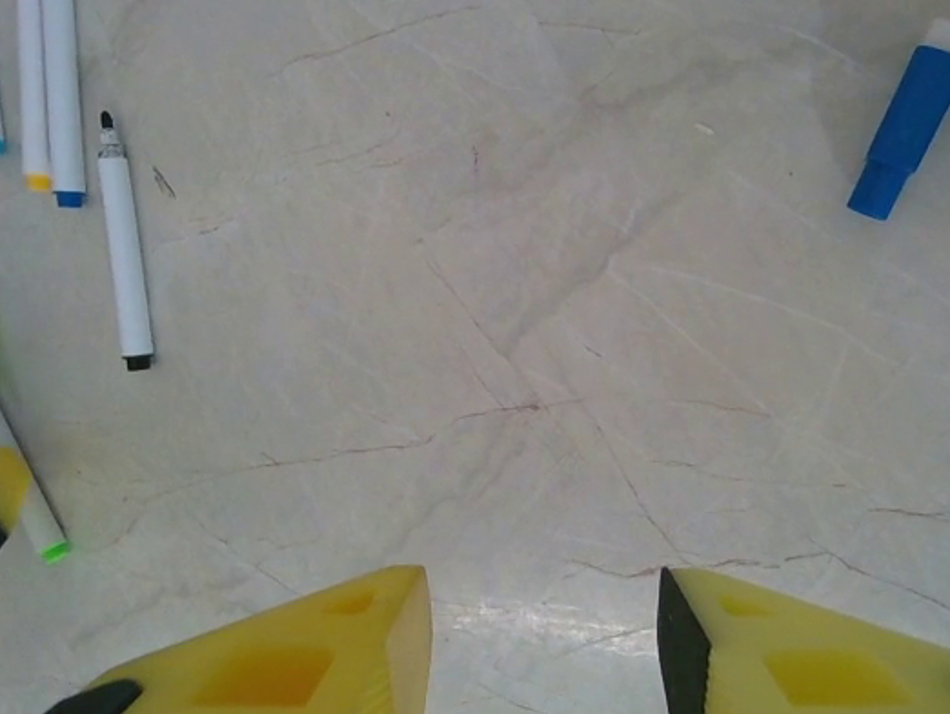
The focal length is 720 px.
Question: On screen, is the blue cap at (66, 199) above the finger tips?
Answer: Yes.

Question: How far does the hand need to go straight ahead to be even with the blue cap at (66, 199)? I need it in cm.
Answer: 17.7 cm.

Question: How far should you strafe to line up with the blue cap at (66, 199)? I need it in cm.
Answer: Left 16.8 cm.

